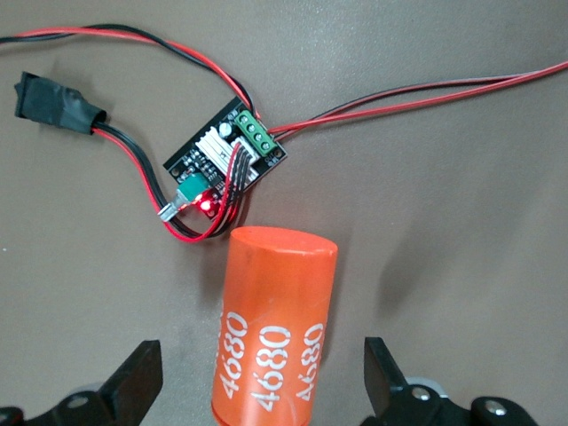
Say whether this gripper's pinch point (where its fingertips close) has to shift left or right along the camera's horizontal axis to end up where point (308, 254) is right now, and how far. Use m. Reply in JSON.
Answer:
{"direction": "right", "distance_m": 0.018}

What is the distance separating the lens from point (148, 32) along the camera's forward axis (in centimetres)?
16.5

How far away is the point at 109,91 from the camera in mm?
170

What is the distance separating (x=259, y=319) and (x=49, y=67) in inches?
6.42

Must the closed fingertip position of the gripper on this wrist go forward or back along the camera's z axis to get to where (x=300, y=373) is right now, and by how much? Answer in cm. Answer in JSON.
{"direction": "back", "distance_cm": 3.2}

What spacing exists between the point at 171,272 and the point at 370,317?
0.340 feet

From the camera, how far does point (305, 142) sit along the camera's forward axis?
0.16 metres

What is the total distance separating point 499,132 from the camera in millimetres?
156

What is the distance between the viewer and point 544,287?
0.531 ft

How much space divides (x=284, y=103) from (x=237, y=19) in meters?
0.04

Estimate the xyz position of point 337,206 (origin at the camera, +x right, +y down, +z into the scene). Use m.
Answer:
(0.025, -0.005, 0.166)

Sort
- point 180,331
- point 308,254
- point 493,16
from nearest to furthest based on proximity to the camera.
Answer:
point 308,254 → point 493,16 → point 180,331

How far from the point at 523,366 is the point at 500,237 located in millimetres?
65

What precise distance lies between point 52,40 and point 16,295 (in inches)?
5.35

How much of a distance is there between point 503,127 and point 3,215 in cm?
25.5

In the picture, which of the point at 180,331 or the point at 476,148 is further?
the point at 180,331

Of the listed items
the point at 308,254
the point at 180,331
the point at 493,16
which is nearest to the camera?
the point at 308,254

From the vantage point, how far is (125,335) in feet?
0.60

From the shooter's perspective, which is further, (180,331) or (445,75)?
(180,331)

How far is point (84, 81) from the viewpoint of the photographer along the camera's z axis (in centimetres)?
17.0

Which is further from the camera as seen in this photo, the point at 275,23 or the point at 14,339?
the point at 14,339

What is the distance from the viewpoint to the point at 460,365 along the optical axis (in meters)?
0.17

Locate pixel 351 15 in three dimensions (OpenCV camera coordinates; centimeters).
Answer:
(2.9, -9.2, 15.6)

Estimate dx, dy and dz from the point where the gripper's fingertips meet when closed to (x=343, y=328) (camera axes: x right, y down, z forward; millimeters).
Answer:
(39, -6, 8)

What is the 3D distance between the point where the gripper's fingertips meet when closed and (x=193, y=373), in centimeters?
4.8

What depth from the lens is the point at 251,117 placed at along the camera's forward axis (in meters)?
0.15

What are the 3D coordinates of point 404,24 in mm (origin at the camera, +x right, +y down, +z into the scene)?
(53, -87, 155)
